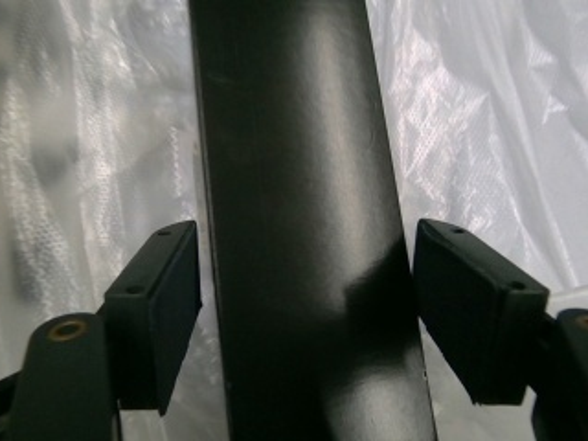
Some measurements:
Question: Pixel [375, 188] — depth?
Answer: About 8.6 cm

Question: What's the camera depth reading for pixel [491, 381]?
Answer: About 6.9 cm

Question: Does the box near [302, 228] sit beyond the 11 cm mark from the camera?
Answer: Nope

